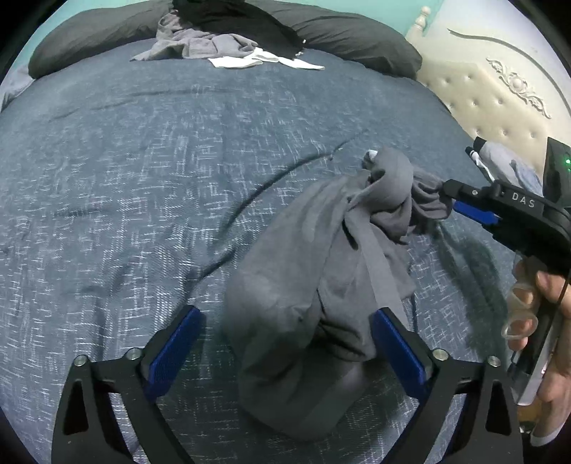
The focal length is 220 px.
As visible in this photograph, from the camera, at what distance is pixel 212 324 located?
11.9 cm

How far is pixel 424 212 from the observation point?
181mm

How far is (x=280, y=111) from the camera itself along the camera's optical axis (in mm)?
250

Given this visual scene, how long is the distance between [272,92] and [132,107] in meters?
0.204

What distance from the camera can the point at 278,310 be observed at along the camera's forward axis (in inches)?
4.22

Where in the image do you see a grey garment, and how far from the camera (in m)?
(303, 286), 0.119 m

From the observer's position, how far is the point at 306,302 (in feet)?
0.369

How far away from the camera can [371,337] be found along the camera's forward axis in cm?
11.0

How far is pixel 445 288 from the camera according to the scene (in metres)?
0.177

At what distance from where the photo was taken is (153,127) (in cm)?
17.6

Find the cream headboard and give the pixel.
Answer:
[500, 93]

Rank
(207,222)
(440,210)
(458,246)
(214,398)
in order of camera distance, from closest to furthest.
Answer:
(214,398)
(207,222)
(440,210)
(458,246)

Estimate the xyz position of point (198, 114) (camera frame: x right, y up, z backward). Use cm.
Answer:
(-10.0, 14.7, -20.5)

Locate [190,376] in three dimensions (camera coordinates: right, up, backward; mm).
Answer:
(-54, -75, -99)

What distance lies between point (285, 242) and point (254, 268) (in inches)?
1.01

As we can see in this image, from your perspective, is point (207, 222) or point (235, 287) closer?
point (235, 287)

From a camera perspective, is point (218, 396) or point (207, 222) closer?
point (218, 396)

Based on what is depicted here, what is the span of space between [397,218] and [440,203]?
7.4 centimetres

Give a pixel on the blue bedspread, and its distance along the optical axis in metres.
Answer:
(143, 178), 0.148 metres

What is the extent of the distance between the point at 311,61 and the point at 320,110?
39.6 cm
